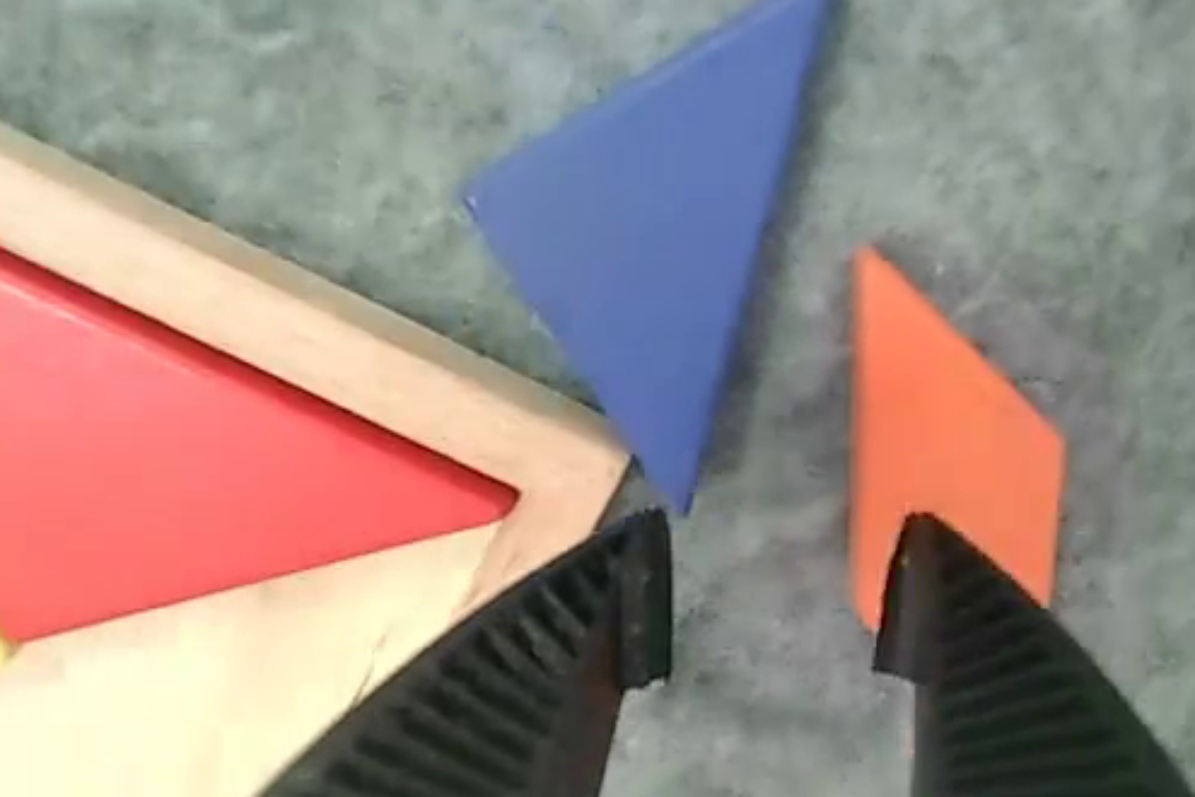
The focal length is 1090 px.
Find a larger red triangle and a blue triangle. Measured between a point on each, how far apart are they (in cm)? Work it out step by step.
Larger red triangle: pixel (133, 472), depth: about 12.8 cm
Blue triangle: pixel (628, 218), depth: about 12.2 cm
Gap across the image: about 6.6 cm
Depth gap = 12.8 - 12.2 = 0.6 cm
Straight-line distance = sqrt(gap across the image^2 + depth gap^2) = sqrt(6.6^2 + 0.6^2) = 6.6 cm
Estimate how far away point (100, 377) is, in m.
0.124
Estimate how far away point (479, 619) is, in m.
0.104
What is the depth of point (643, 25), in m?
0.123
